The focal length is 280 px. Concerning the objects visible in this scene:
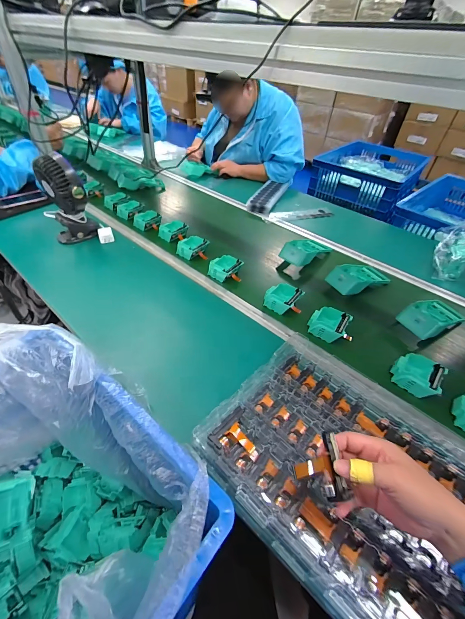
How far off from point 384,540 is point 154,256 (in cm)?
78.7

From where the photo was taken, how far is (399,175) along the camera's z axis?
6.264ft

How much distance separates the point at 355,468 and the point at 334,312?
1.410 ft

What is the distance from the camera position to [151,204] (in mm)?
1302

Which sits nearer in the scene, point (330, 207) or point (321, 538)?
point (321, 538)

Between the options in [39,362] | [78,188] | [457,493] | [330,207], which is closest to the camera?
[457,493]

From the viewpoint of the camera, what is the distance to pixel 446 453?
0.42 m

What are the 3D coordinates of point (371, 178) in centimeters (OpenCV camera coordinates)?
(78.4, -73.6, 157.6)

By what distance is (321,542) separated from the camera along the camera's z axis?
34.8cm

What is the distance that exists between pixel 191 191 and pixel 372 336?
98.7cm

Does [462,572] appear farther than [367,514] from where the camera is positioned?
No

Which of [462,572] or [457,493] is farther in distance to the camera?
[457,493]

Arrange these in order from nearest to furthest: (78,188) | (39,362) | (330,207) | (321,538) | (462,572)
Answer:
1. (462,572)
2. (321,538)
3. (39,362)
4. (78,188)
5. (330,207)

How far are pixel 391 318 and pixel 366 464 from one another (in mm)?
495

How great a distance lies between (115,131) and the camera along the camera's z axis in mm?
1851

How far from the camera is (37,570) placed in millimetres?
539

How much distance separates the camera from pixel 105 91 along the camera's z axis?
187.3 centimetres

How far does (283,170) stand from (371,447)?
1.34 meters

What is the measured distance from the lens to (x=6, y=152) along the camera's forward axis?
1089 millimetres

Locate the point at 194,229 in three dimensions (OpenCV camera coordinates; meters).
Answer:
(-0.176, -0.369, 1.290)

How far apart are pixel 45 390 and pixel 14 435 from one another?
0.14 meters

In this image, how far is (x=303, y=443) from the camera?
42.5 cm

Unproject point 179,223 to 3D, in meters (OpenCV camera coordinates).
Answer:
(-0.177, -0.288, 0.943)
